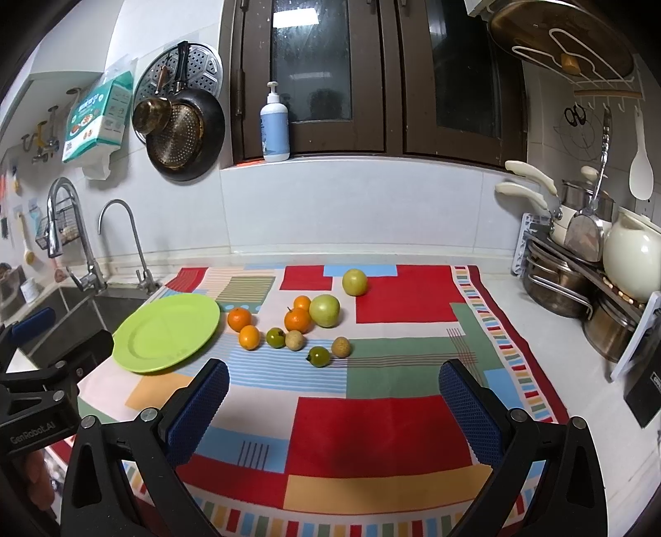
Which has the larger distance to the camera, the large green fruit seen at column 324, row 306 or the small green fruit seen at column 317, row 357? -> large green fruit
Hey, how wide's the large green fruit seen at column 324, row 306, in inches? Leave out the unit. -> 1.8
